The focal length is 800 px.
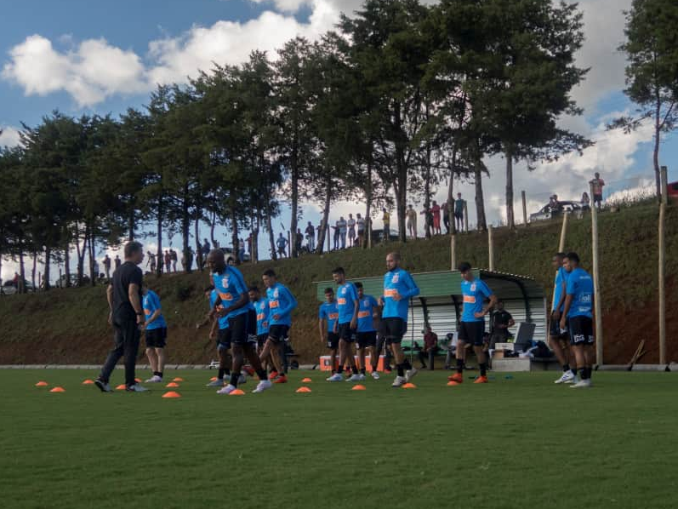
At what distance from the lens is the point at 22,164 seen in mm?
55551

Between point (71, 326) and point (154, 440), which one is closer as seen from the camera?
point (154, 440)

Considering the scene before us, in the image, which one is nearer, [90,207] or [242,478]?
[242,478]

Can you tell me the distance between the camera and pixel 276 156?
44.3 m

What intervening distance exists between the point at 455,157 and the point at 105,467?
34.5m

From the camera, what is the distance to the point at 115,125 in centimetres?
5471

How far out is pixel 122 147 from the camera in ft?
161

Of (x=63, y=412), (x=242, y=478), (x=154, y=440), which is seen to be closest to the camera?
(x=242, y=478)

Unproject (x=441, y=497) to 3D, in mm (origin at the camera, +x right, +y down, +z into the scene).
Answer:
(515, 1224, 3987)

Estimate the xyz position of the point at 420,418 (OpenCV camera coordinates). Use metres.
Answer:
(0.79, 1.58, 7.63)

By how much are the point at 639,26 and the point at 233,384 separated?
2864cm

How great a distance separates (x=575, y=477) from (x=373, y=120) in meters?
32.9

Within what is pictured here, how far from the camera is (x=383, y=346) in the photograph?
21.3 m

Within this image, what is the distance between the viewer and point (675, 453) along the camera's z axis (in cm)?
518

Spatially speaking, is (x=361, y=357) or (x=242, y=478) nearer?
(x=242, y=478)

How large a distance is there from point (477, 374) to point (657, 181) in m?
17.2

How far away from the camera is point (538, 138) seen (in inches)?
1349

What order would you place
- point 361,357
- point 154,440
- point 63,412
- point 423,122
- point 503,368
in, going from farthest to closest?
point 423,122 > point 503,368 > point 361,357 > point 63,412 > point 154,440

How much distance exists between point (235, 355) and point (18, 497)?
7791mm

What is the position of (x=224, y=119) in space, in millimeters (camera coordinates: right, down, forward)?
(-6070, -7135, 42536)

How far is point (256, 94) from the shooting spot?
42067 mm

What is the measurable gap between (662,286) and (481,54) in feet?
49.1

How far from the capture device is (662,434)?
6110mm
